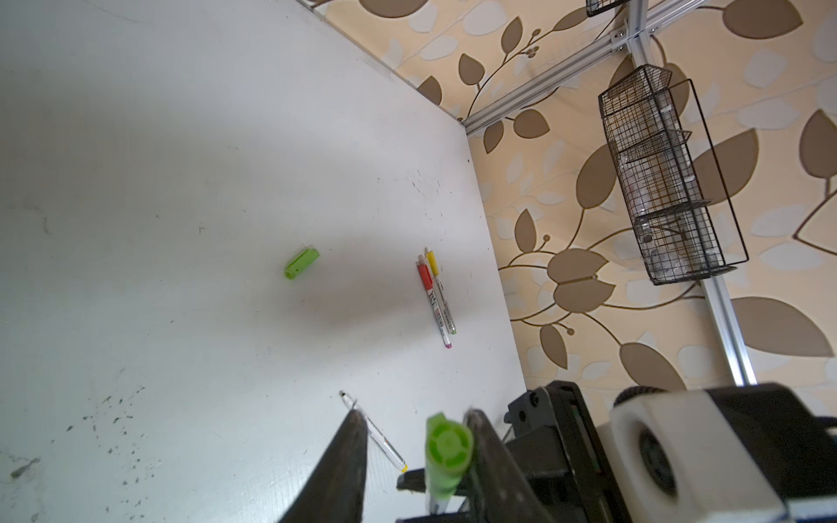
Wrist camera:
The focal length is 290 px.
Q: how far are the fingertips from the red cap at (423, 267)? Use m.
0.378 m, roughly.
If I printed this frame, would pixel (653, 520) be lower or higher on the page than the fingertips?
Pixel (653, 520) is lower in the frame.
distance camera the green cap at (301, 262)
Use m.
That's 0.298 m.
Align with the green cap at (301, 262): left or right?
It's left for the green cap at (301, 262).
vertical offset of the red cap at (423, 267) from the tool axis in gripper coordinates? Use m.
The up/down offset of the red cap at (423, 267) from the tool axis, in the end effector's frame, is 0.135 m down.
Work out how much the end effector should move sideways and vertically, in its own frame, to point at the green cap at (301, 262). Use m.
It's 0.119 m to the left and 0.048 m down in the gripper's frame.
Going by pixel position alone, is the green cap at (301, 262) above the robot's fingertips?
Yes.
